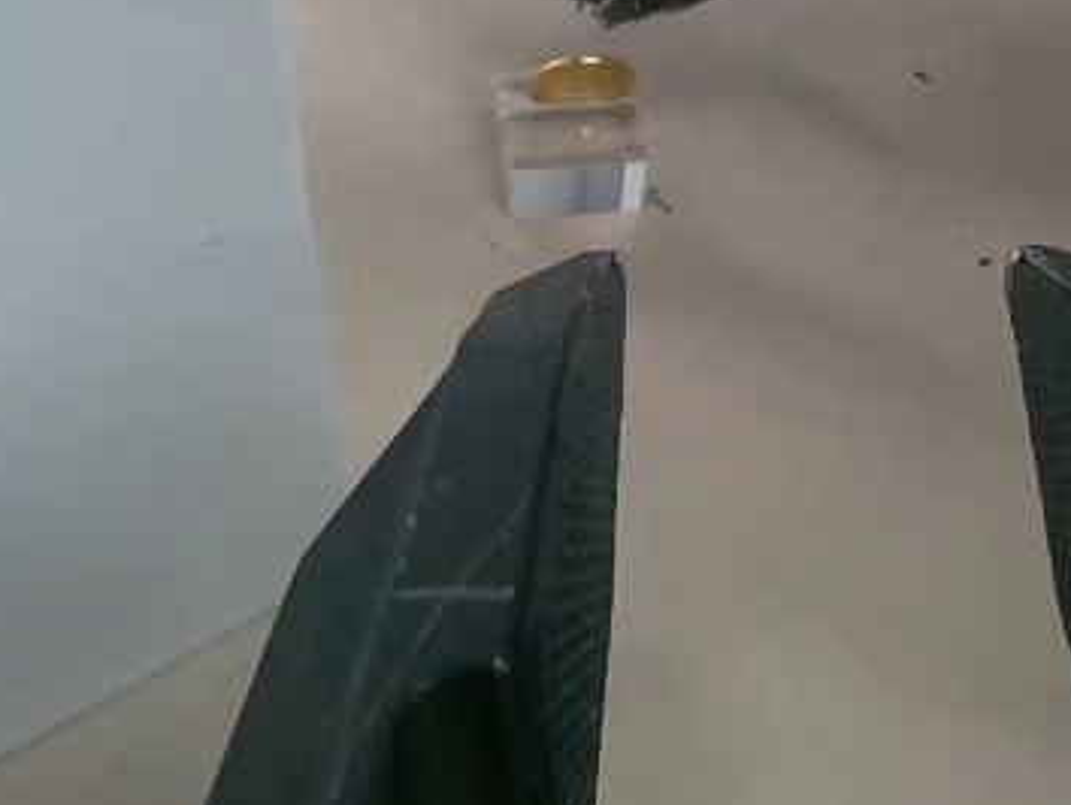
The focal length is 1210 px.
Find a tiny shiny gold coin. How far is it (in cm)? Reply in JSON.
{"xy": [570, 80], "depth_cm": 24.8}
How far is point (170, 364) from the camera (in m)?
0.141
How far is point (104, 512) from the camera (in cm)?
15.1
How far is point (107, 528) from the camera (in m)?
0.154
